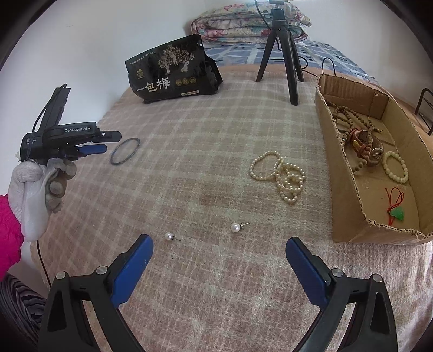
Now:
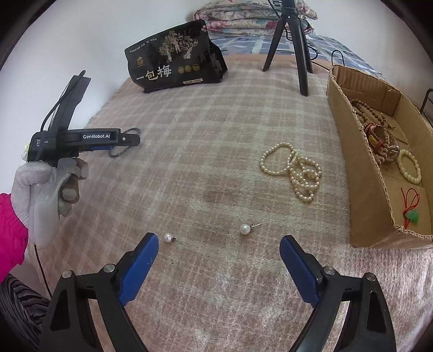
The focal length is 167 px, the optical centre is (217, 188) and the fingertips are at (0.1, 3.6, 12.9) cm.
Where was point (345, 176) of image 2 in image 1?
[328, 179]
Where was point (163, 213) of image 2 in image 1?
[164, 215]
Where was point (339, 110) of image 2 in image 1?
[323, 118]
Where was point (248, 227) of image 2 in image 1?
[238, 226]
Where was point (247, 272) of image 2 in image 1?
[237, 265]
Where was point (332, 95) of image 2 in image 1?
[318, 104]
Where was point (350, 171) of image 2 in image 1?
[332, 175]
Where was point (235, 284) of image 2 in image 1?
[227, 276]
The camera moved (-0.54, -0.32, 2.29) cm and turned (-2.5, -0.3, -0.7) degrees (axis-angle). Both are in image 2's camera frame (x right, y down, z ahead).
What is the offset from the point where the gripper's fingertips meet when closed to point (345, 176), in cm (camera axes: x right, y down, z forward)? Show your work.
Same point in image 1: (328, 179)
Lens distortion: too large to triangulate
Depth ≈ 13.7 cm
Right of the camera ≈ 13.4 cm
Down from the camera ≈ -1.2 cm
From the fingertips = (right, down, depth) − fingertips = (13.4, -1.2, 13.7) − (0.1, 3.6, 12.9) = (13.3, -4.8, 0.8) cm
Between the fingers? no
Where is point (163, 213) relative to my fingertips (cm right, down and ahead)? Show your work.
Same point in image 1: (164, 215)
Lens distortion: small
With the camera's turn undone = (164, 215) rotated by (2.5, 0.3, 0.7) degrees = (165, 207)
Disparity in y = 207 − 213 = -6 px, too small to triangulate
Depth ≈ 16.4 cm
Right of the camera ≈ -5.6 cm
Down from the camera ≈ 2.6 cm
From the fingertips = (right, down, depth) − fingertips = (-5.6, 2.6, 16.4) − (0.1, 3.6, 12.9) = (-5.7, -1.0, 3.5) cm
Between the fingers? no
